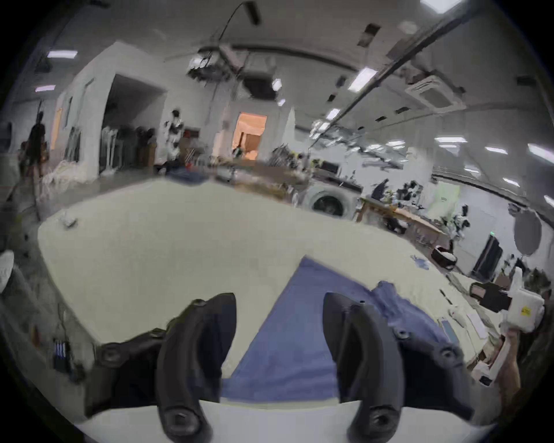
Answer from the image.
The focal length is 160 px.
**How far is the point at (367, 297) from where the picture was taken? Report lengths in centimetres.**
43.4 centimetres

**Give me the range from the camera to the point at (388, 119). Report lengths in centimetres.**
703.1 centimetres

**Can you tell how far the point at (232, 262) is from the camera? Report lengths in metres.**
0.440 metres

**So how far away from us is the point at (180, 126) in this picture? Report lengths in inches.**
118.2 inches

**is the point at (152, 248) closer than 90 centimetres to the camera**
Yes

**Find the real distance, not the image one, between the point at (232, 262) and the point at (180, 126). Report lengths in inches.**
160.5 inches

